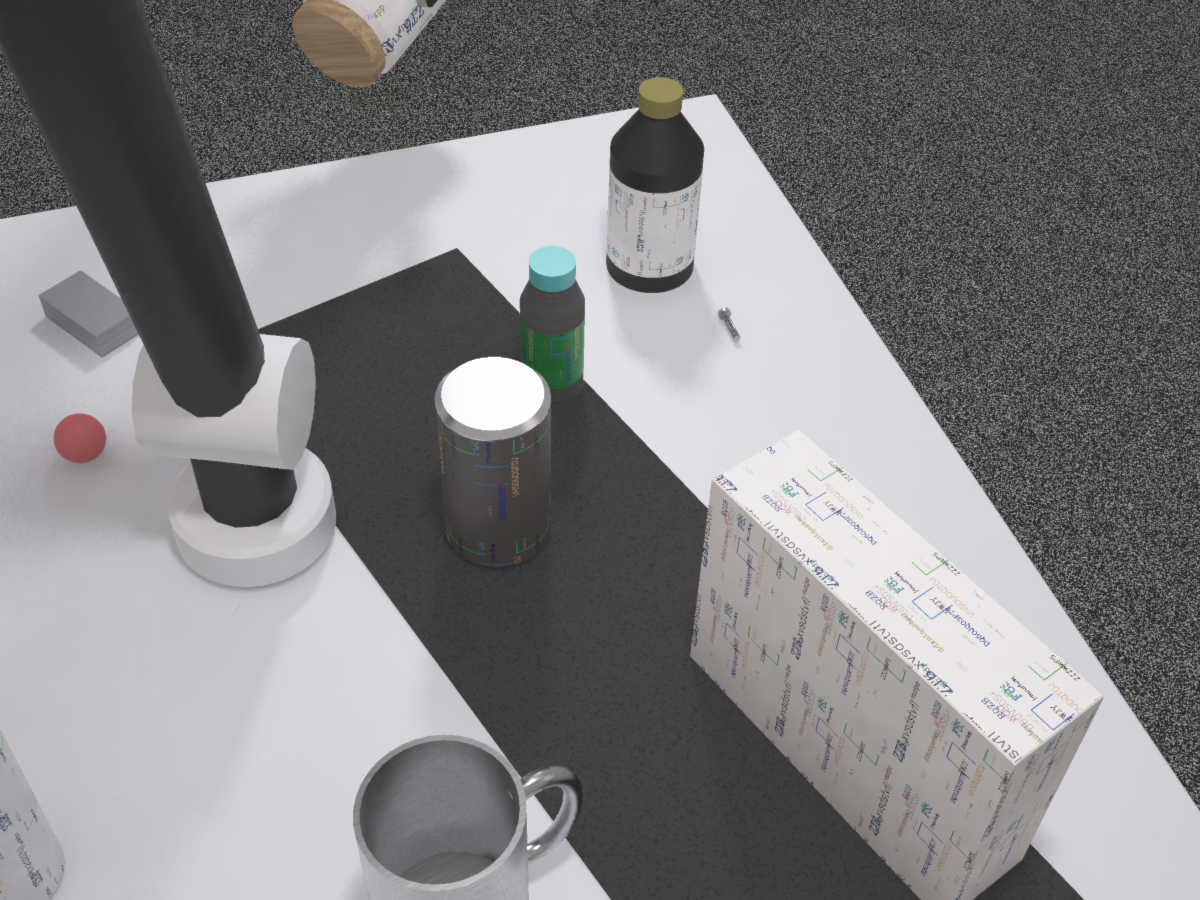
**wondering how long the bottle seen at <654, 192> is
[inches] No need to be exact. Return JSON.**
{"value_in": 6}

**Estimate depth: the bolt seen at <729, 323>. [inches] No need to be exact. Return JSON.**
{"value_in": 41}

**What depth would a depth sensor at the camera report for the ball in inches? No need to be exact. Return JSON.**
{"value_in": 36}

